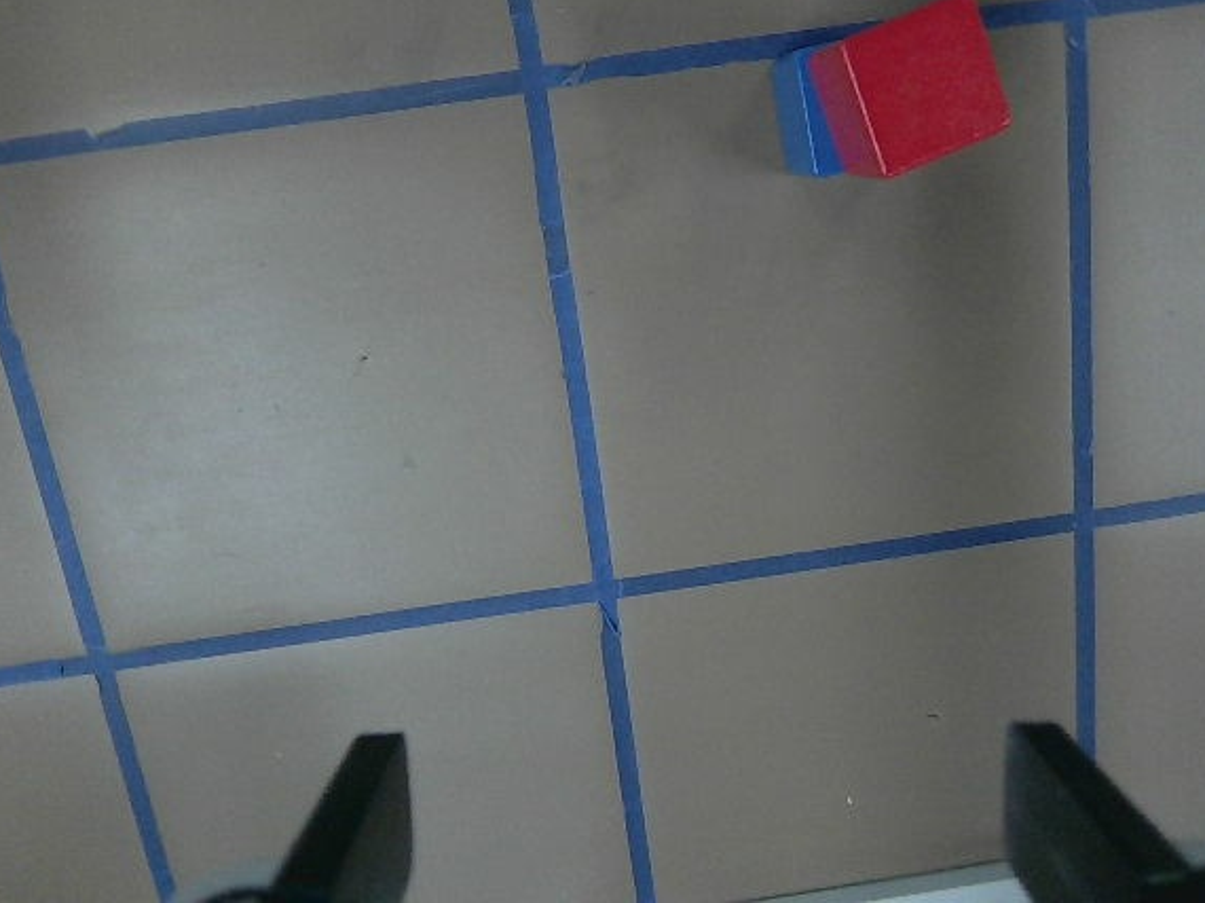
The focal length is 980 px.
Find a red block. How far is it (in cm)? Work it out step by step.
Position in the image: (912, 94)
Edge pixels: (830, 124), (992, 57)
Span in the image = √((992 − 830)² + (124 − 57)²) = 175 px
True span ≈ 5.9 cm
Distance = focal length × true span ÷ span in the image = 980 × 5.9 ÷ 175 = 33.0 cm
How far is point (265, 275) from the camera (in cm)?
43.4
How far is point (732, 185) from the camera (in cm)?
43.5
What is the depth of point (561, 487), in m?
0.466
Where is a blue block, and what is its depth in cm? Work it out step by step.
Position in the image: (808, 146)
Edge pixels: (788, 53), (817, 176)
Span in the image = √((817 − 788)² + (176 − 53)²) = 126 px
True span ≈ 5.0 cm
Distance = focal length × true span ÷ span in the image = 980 × 5.0 ÷ 126 = 38.9 cm
